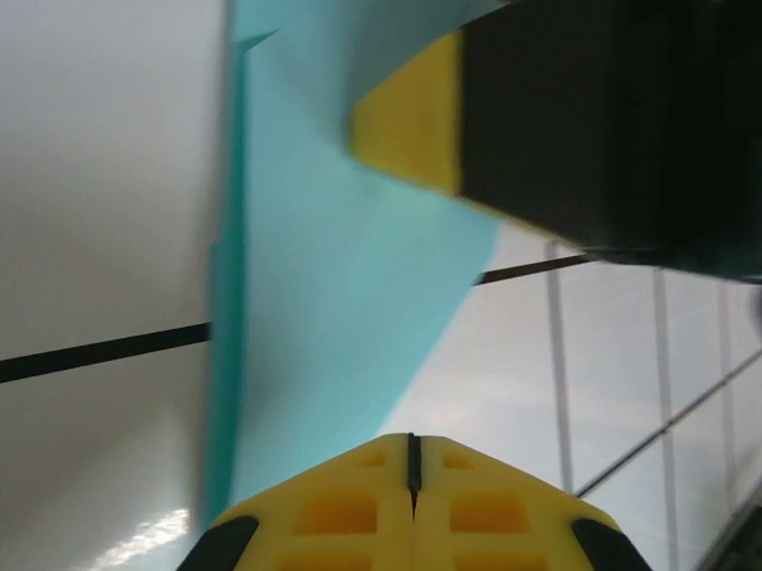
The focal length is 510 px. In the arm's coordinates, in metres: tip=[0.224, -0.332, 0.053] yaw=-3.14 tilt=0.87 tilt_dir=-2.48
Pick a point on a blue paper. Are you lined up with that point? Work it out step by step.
Blue paper: pixel (365, 261)
Spot straight below the gripper: (292, 418)
Gap right in the picture ≈ 0.022 m
Gap up in the picture ≈ 0.040 m
Picture right, in the arm's axes = (cos(yaw), sin(yaw)) = (cos(-3.14), sin(-3.14)) = (-1.000, -0.002)
Picture up, in the arm's axes = (-sin(yaw), cos(yaw)) = (0.002, -1.000)
Move = gap right * picture right + gap up * picture up = 0.022 * (-1.000, -0.002) + 0.040 * (0.002, -1.000) = (-0.022, -0.040) m
New position = tip + move = (0.224, -0.332) + (-0.022, -0.040) = (0.202, -0.372) m
Length of the move = sqrt((-0.022)^2 + (-0.040)^2) = 0.046 m
Lined up (within 0.02 m)? 0.046 >= 0.02, so no
